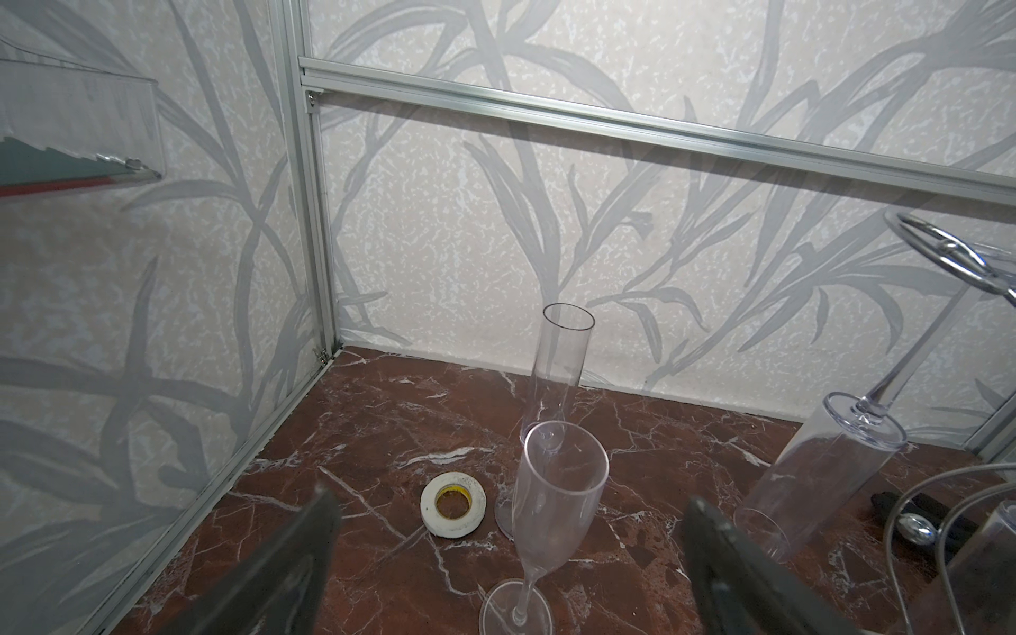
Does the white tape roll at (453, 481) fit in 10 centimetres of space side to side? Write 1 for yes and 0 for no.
1
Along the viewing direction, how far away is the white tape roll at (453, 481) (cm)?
42.6 centimetres
